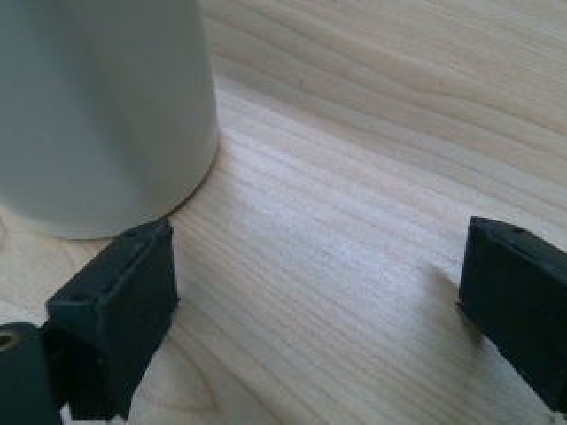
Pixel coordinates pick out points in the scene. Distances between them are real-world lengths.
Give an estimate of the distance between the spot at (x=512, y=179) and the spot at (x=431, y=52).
6.1 cm
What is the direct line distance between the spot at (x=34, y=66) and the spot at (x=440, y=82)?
12.9 cm
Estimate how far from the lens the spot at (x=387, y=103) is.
13.6 cm
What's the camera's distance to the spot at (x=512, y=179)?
12.0 cm
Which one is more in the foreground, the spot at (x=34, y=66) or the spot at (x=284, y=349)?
the spot at (x=34, y=66)
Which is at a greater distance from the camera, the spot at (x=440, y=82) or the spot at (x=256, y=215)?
the spot at (x=440, y=82)
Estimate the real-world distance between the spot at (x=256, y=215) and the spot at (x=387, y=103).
6.3 cm
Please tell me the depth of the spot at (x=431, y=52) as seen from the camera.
14.9 cm
